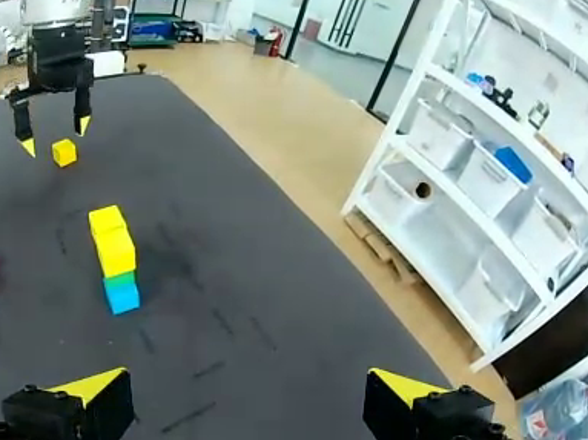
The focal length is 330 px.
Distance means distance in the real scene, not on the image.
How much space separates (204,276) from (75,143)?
0.362m

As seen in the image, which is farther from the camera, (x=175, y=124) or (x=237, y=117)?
(x=237, y=117)

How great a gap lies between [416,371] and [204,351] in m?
0.267

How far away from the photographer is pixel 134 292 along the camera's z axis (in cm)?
28.8

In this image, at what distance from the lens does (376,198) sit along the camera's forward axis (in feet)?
5.497

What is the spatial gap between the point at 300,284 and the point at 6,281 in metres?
0.365

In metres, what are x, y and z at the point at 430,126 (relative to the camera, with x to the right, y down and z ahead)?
(0.614, -0.430, 1.327)

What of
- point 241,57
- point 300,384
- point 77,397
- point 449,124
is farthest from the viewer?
point 241,57

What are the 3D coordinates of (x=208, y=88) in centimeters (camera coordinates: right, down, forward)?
(-70.1, -114.9, 255.5)

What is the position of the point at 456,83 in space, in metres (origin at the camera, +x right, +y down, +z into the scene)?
(0.721, -0.616, 1.214)

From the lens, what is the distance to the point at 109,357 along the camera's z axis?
0.255 m

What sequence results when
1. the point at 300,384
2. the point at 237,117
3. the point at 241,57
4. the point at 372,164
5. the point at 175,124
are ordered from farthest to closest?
the point at 241,57 → the point at 237,117 → the point at 372,164 → the point at 175,124 → the point at 300,384

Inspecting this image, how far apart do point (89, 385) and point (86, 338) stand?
0.832ft

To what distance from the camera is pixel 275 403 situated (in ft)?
0.922

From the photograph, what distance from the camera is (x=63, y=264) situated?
305 millimetres

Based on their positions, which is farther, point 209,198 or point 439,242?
point 439,242

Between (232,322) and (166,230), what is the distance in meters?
0.153

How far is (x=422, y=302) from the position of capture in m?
1.537

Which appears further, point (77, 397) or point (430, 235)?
point (430, 235)

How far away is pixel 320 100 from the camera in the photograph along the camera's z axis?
3108 millimetres

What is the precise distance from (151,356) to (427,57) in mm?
1497

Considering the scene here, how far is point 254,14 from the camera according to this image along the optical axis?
3.906 metres

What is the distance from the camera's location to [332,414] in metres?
0.290
